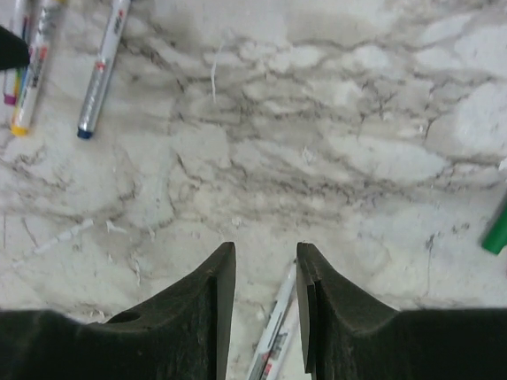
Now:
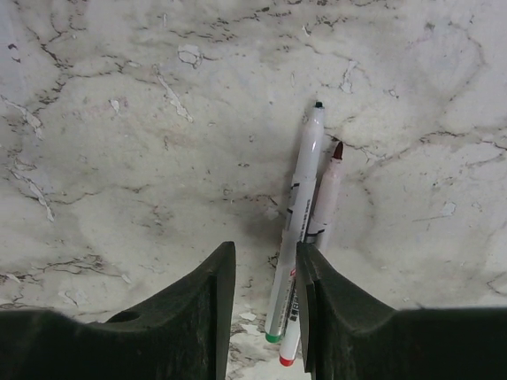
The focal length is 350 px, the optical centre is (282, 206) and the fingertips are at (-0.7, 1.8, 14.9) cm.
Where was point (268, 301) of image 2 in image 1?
[245, 375]
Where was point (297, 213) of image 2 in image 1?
[273, 320]
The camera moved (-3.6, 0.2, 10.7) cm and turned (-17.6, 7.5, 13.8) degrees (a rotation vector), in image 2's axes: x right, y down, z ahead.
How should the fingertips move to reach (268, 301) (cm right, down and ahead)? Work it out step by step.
In image 1: (245, 375)
Lens distortion: small
Without the rotation = (245, 375) rotated by (17.6, -7.5, -13.8) degrees = (230, 267)
Shift in x = 230 - 268 = -38 px
Pixels from centre = 230 - 282 = -52 px
Depth = (focal length * move right - pixels from centre * move ahead) / shift = (350 * (-3.6) - (-52) * 10.7) / (-38) = (-1260 - (-556.4)) / (-38) = -703.6 / (-38) = 18.5 cm
Right of the camera = (x - centre x) * depth / focal length = (268 - 282) * 18.5 / 350 = -0.7 cm
Down from the camera = (y - centre y) * depth / focal length = (301 - 206) * 18.5 / 350 = 5.0 cm
From the fingertips = (right, down, depth) - fingertips = (-0.7, 5.0, 18.5) - (-0.7, 1.8, 14.9) = (0.0, 3.2, 3.6) cm
Between the fingers? no
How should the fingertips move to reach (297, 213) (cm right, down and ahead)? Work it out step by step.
In image 1: (273, 320)
Lens distortion: small
Without the rotation = (273, 320) rotated by (17.6, -7.5, -13.8) degrees = (242, 214)
Shift in x = 242 - 297 = -55 px
Pixels from centre = 242 - 282 = -40 px
Depth = (focal length * move right - pixels from centre * move ahead) / shift = (350 * (-3.6) - (-40) * 10.7) / (-55) = (-1260 - (-428)) / (-55) = -832 / (-55) = 15.1 cm
Right of the camera = (x - centre x) * depth / focal length = (297 - 282) * 15.1 / 350 = 0.6 cm
Down from the camera = (y - centre y) * depth / focal length = (213 - 206) * 15.1 / 350 = 0.3 cm
From the fingertips = (right, down, depth) - fingertips = (0.6, 0.3, 15.1) - (-0.7, 1.8, 14.9) = (1.3, -1.5, 0.2) cm
Between the fingers? maybe
